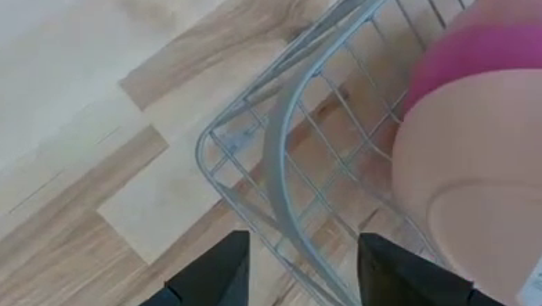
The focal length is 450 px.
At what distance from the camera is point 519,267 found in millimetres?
198

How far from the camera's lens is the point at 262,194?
0.919 ft

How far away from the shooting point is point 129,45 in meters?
0.239

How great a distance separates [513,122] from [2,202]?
0.777 feet

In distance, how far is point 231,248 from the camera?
9.3 cm

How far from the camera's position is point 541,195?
185 millimetres

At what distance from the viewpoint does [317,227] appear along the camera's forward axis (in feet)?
1.001

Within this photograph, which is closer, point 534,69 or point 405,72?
point 534,69

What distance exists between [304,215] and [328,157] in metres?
0.043

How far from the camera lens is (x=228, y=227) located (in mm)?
272

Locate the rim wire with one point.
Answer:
[281, 172]

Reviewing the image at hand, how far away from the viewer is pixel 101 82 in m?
0.233

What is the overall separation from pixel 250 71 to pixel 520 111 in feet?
0.488

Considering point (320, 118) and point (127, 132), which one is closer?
point (127, 132)

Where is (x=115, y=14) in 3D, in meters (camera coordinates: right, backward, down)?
(-0.081, -0.235, -0.072)

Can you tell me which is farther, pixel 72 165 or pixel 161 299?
pixel 72 165

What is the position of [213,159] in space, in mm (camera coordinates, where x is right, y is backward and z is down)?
(-34, -266, 4)

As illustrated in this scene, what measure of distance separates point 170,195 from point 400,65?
197 mm
